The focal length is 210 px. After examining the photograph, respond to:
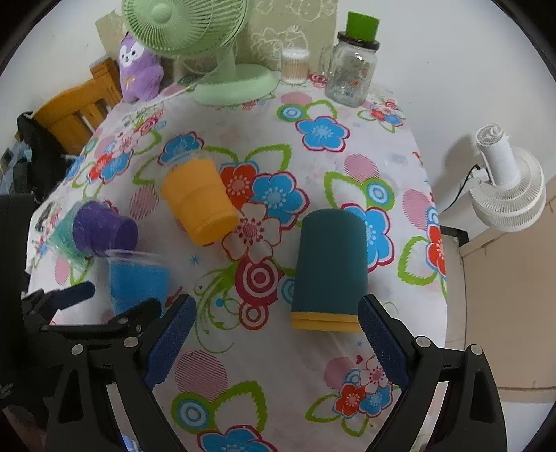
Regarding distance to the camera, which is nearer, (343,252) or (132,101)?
(343,252)

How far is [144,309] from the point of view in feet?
0.412

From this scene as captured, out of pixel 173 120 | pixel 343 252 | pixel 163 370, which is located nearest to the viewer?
pixel 163 370

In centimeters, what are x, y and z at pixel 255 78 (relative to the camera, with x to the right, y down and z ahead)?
(-4.2, -31.3, 33.5)

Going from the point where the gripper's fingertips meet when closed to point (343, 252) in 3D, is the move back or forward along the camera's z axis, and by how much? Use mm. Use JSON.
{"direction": "forward", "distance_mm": 41}

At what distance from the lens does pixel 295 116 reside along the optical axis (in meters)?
0.312

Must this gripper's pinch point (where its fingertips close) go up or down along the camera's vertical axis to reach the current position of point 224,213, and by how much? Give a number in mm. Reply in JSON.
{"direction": "up", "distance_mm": 59}

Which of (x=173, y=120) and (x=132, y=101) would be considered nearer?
(x=173, y=120)

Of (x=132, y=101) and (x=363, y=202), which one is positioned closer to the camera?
(x=363, y=202)

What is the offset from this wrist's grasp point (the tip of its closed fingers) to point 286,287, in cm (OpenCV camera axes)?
(0.9, 1.4, 8.3)

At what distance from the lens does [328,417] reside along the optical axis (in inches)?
6.21

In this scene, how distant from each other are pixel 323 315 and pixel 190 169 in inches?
6.95

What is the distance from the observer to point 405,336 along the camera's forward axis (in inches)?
2.85

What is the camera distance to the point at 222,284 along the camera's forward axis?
21.3 centimetres

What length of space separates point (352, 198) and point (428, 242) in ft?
0.396

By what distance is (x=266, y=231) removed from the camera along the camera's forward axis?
235mm

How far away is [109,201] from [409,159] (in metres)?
0.484

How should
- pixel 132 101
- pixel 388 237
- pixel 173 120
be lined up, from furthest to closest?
pixel 132 101 > pixel 173 120 > pixel 388 237

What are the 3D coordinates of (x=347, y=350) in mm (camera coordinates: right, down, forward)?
(72, 114, 186)

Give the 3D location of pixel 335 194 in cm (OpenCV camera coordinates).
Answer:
(7.3, -5.3, 25.3)

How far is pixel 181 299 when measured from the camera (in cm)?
10.4

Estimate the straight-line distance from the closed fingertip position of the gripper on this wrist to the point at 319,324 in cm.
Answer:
4.6

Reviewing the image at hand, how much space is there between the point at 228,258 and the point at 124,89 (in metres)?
0.505

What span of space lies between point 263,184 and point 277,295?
135 millimetres

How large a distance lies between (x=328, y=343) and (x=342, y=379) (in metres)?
0.044

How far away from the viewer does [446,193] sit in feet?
2.190

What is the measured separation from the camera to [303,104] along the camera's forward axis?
327 mm
